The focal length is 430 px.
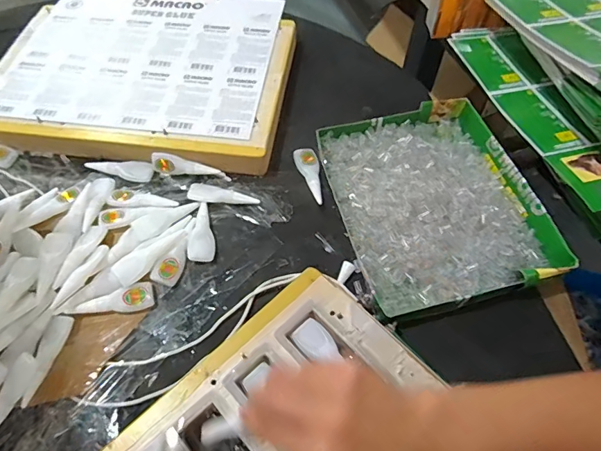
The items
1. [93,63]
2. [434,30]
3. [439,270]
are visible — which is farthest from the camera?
[434,30]

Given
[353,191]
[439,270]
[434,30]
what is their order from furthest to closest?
[434,30], [353,191], [439,270]

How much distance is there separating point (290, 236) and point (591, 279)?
1.072m

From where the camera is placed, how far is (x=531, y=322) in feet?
1.498

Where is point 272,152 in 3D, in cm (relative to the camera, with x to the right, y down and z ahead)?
(-3.6, -9.4, 55.5)

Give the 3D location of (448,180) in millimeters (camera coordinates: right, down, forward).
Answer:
(175, -54, 518)

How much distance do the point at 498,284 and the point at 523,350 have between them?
0.069m

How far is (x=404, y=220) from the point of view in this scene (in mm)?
488

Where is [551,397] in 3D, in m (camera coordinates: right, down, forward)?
(0.173, 0.119, 0.305)

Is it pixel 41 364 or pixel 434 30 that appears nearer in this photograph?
pixel 41 364

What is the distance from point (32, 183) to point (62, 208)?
7.6cm

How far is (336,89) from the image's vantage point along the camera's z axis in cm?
62.4

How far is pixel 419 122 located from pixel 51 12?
0.597 metres

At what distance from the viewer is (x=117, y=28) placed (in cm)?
64.4

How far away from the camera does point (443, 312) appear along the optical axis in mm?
439

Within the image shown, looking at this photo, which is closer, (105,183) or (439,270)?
(439,270)

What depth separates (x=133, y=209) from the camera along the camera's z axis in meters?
0.498

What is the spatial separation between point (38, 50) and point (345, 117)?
1.515ft

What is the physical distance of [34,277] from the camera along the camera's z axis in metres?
0.427

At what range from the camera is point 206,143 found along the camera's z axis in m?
0.528

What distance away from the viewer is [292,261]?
1.595ft

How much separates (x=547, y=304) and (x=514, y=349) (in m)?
0.078

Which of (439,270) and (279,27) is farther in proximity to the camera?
(279,27)
